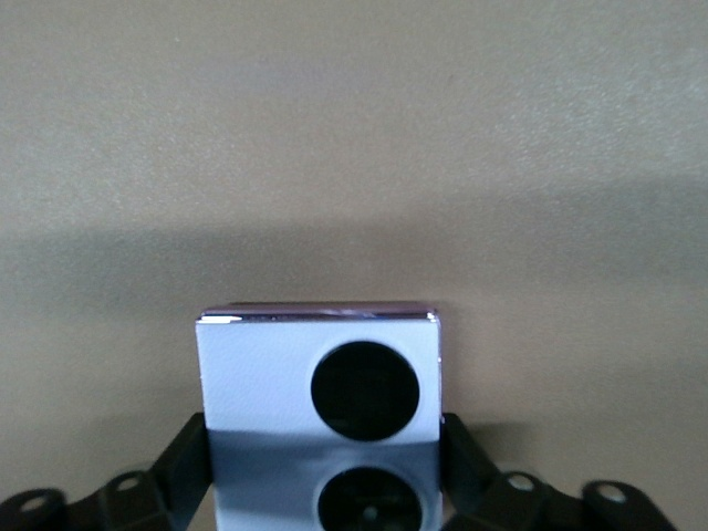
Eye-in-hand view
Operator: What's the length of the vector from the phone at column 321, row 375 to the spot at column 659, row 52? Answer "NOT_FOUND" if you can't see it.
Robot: ~13.0 cm
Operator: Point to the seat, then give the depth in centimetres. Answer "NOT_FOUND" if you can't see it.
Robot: NOT_FOUND
